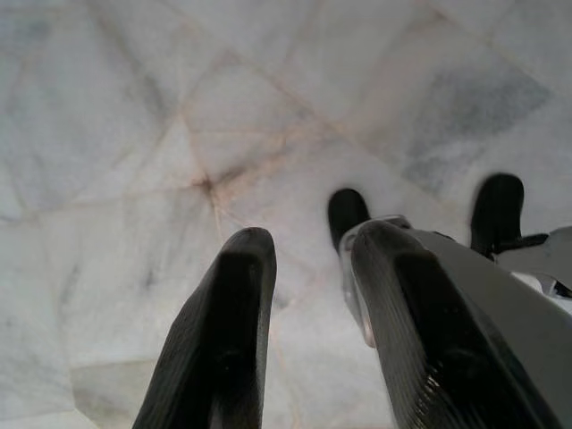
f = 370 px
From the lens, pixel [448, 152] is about 61.8 centimetres away.
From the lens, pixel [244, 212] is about 66.7 centimetres away.
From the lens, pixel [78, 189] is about 70.1 centimetres away.
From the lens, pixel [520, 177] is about 60.7 centimetres away.
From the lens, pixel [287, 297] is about 66.7 centimetres away.
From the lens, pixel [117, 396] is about 72.1 centimetres away.
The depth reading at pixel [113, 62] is 67.5 centimetres.
